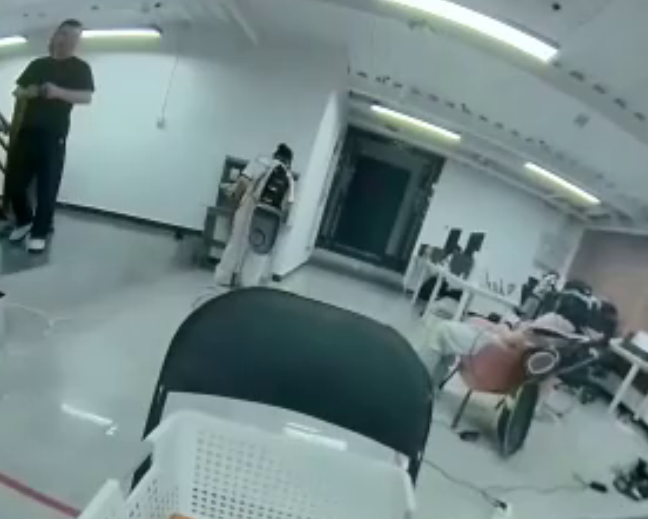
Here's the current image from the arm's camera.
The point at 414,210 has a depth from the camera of 19.4 feet.
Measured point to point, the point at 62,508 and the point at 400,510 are 3.5 feet apart.
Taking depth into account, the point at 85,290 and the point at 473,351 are 9.1 feet apart.
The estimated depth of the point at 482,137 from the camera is 15.7 feet.
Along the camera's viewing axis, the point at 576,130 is 12.2 feet out.
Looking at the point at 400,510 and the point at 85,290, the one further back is the point at 85,290.
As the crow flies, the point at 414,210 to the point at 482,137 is 5.2 feet.
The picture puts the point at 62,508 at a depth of 2.5 feet.
